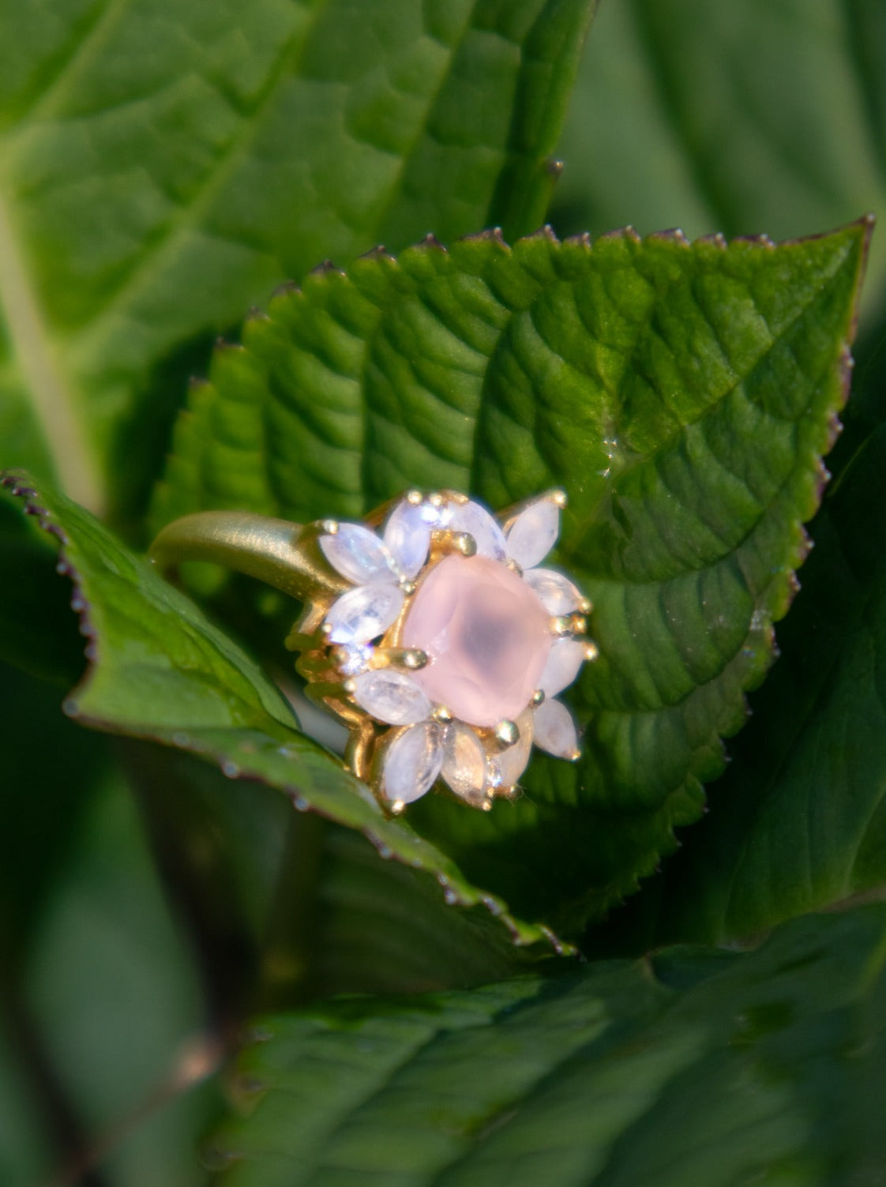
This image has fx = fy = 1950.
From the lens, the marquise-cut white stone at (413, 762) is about 106 mm away.
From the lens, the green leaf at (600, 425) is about 102 mm away.
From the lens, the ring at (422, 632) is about 109 mm away.
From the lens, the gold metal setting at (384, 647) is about 109 mm away.
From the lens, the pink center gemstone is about 108 mm away.
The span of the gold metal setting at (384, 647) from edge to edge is 17 mm.
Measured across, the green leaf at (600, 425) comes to 38 mm.
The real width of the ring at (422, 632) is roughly 19 mm.
